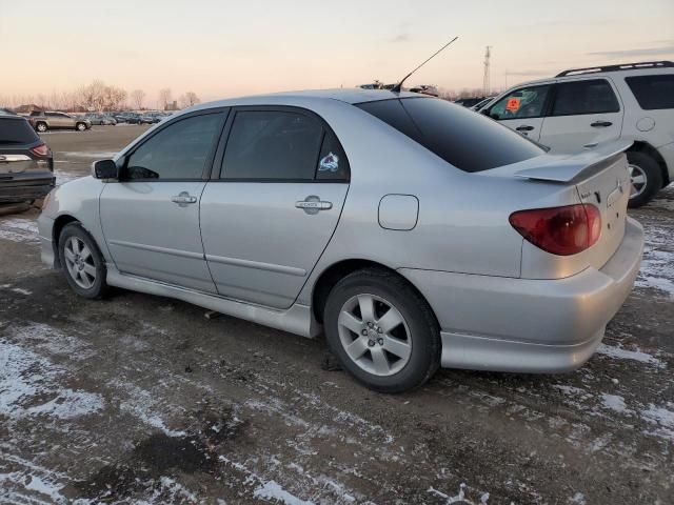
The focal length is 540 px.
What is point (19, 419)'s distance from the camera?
2.79 meters

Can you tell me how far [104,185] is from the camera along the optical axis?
4.22 meters

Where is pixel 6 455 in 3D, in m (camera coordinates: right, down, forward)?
(-1.53, 0.94, 2.51)

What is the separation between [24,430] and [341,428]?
5.16ft

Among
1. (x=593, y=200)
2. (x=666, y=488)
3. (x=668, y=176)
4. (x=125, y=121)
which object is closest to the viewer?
(x=666, y=488)

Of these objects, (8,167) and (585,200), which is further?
(8,167)

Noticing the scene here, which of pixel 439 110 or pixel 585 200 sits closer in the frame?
pixel 585 200

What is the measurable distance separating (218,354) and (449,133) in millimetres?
1974

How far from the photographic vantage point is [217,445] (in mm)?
2537

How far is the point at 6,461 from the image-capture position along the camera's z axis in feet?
8.08

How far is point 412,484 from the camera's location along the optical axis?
2234 millimetres

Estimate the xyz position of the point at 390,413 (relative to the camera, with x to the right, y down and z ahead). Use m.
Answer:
(0.27, 0.82, 2.75)

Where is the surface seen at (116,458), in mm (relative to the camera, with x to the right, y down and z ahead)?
(-1004, 936, 2465)

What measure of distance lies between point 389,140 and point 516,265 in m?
0.94

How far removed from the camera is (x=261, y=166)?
3299mm

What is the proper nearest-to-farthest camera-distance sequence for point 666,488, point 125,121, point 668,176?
point 666,488
point 668,176
point 125,121

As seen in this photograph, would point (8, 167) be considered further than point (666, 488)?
Yes

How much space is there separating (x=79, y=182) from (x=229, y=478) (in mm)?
3138

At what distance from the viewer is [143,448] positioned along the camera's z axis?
99.5 inches

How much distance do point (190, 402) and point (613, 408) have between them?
2.17 metres

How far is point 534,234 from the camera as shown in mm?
2342

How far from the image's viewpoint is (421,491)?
7.19ft

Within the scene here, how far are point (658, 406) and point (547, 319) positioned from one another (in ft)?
2.89
